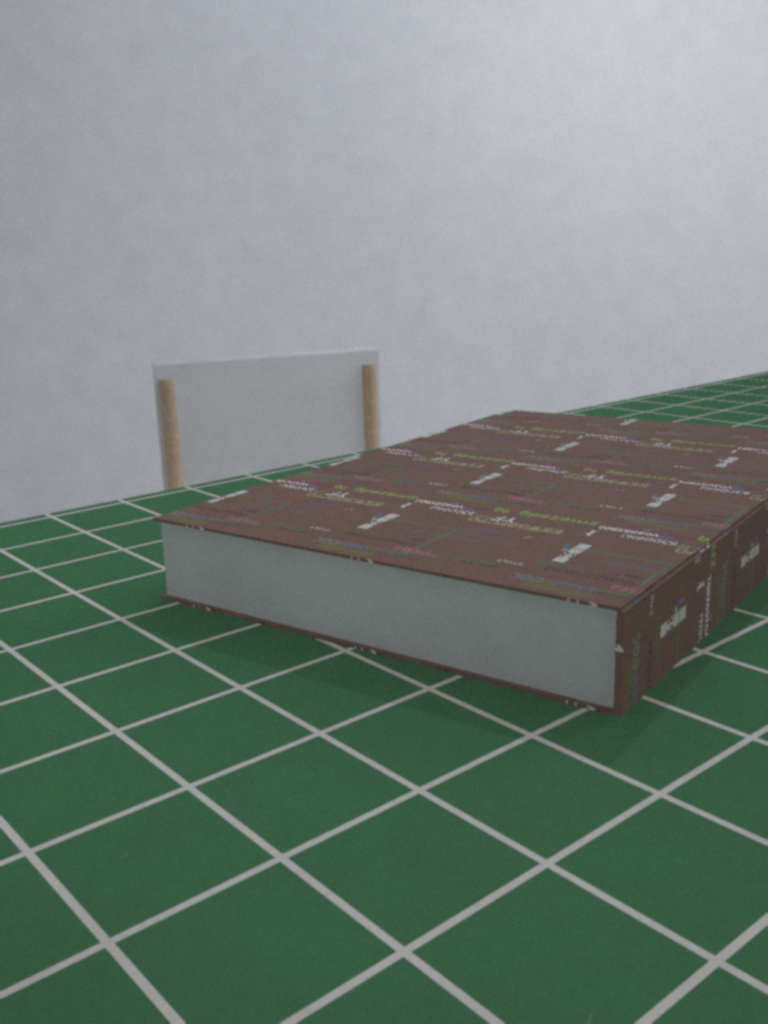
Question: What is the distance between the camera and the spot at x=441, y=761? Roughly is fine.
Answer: Close to 23cm.

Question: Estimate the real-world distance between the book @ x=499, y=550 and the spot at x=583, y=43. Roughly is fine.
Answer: ~265cm

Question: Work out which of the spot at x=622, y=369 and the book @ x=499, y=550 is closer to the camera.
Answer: The book @ x=499, y=550 sits closer.

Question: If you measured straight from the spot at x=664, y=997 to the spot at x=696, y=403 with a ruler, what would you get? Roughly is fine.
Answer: About 60cm apart.

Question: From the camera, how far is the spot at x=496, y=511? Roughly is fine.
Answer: Around 33cm.

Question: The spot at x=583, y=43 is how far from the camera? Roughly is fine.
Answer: Approximately 258cm.

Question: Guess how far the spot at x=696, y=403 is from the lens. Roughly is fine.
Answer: It's about 71cm away.

